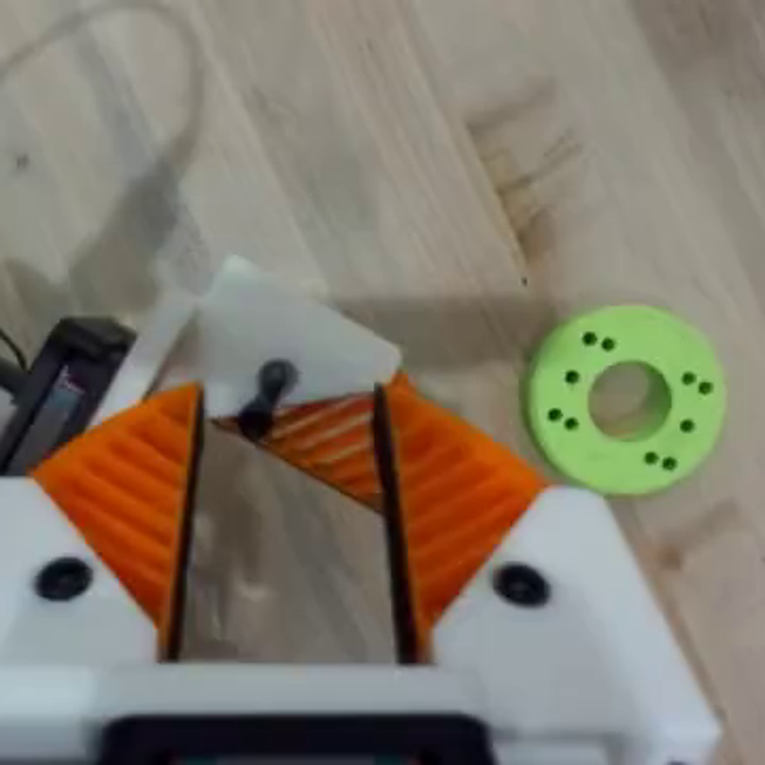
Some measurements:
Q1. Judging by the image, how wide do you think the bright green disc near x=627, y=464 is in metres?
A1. 0.090

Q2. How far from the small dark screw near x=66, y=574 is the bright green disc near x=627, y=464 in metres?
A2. 0.305

